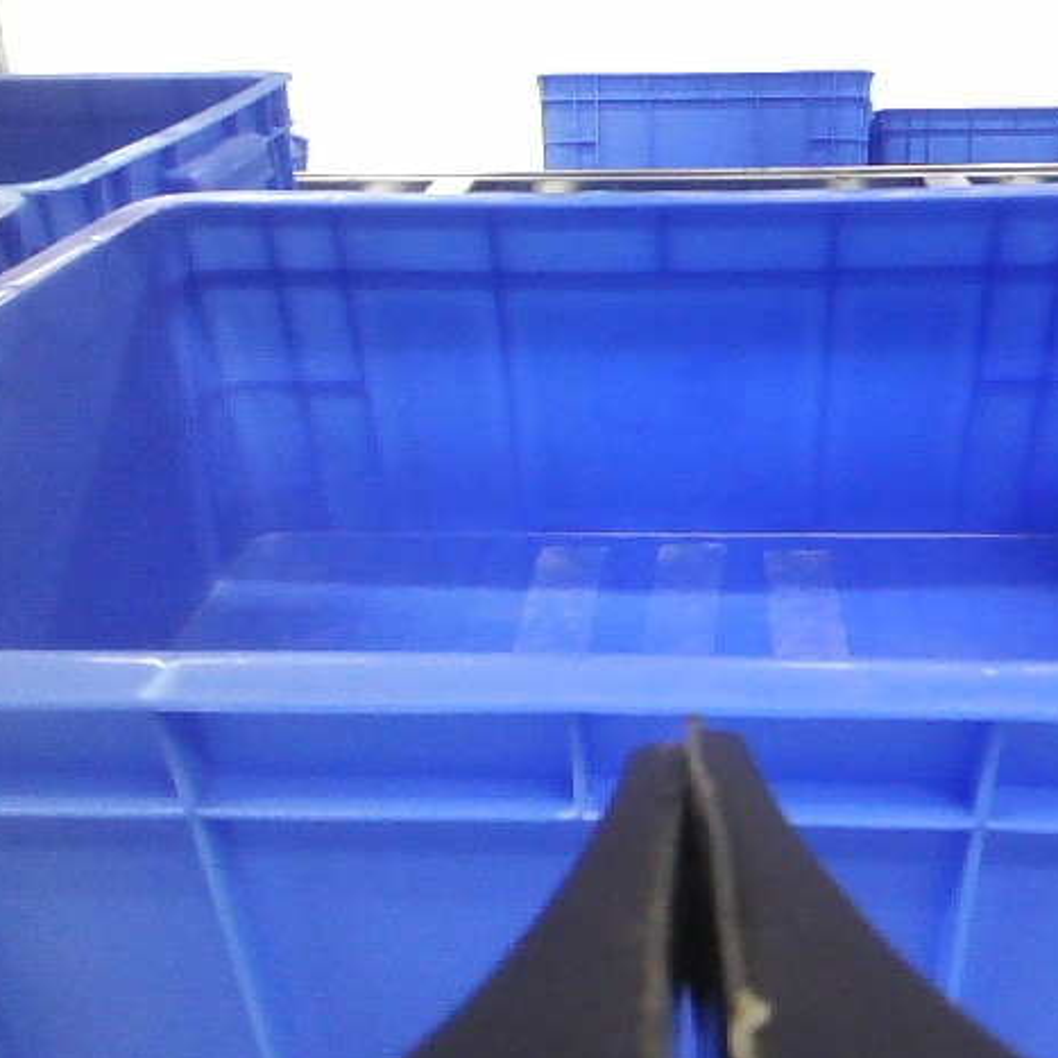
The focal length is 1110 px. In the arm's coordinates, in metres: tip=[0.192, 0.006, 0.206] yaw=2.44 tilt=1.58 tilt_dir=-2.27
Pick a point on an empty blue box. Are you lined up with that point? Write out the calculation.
Empty blue box: at (404, 683)
Going straight down, the gripper lands at: (702, 1008)
Error right in the picture ~ -0.047 m
Error up in the picture ~ 0.065 m
Picture right, in the arm's axes = (cos(yaw), sin(yaw)) = (cos(2.44), sin(2.44)) = (-0.764, 0.645)
Picture up, in the arm's axes = (-sin(yaw), cos(yaw)) = (-0.645, -0.764)
Move = error right * picture right + error up * picture up = -0.047 * (-0.764, 0.645) + 0.065 * (-0.645, -0.764) = (-0.006, -0.080) m
New position = tip + move = (0.192, 0.006) + (-0.006, -0.080) = (0.186, -0.074) m
Length of the move = sqrt((-0.006)**2 + (-0.080)**2) = 0.080 m
Lined up (within 0.02 m)? 0.080 >= 0.02, so no
